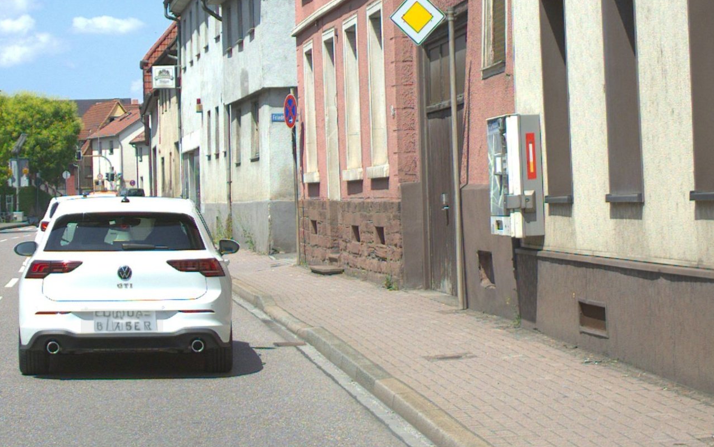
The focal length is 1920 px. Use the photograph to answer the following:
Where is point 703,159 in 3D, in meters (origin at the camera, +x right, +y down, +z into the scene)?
(2.09, -0.39, 11.70)

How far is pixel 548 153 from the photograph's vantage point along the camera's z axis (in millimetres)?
16204

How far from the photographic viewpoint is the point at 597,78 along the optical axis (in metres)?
14.3

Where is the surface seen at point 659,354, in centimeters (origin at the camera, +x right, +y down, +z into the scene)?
(200, 86, 1281)

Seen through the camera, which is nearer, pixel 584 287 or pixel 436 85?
pixel 584 287

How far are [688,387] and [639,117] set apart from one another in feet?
7.64

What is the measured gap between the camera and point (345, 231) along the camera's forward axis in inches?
1202

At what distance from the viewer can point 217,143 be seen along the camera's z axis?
54441 millimetres

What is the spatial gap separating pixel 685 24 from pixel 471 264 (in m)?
10.9

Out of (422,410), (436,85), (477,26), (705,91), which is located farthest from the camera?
(436,85)

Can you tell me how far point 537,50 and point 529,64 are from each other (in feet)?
4.62

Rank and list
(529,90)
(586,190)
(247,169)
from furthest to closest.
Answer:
(247,169) > (529,90) > (586,190)

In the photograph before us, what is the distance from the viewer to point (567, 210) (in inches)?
622

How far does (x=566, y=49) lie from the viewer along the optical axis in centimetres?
1579

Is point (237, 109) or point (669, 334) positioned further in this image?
point (237, 109)

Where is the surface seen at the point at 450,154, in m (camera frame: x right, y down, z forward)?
(1.16, -0.86, 23.92)

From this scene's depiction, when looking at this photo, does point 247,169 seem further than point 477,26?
Yes

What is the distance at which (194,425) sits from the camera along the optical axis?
40.7ft

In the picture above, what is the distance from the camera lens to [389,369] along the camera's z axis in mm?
14969

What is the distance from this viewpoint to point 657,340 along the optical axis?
12.9 m

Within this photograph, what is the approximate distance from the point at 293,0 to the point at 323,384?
2392cm

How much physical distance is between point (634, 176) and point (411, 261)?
436 inches

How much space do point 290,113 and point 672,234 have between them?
26.2 m
